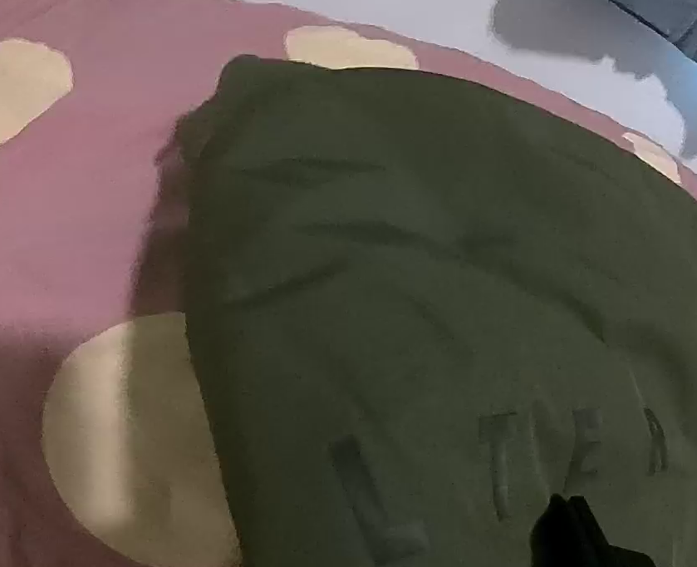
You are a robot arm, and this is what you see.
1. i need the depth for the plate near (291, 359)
no plate in view
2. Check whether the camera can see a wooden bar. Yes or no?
no
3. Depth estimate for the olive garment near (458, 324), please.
approximately 0.124 metres
